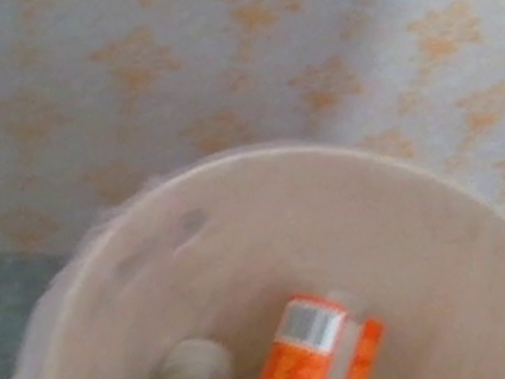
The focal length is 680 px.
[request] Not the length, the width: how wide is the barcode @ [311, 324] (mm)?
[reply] 23 millimeters
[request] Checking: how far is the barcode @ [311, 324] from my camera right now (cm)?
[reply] 37.2 centimeters
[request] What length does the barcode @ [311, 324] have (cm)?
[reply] 3.3 centimeters
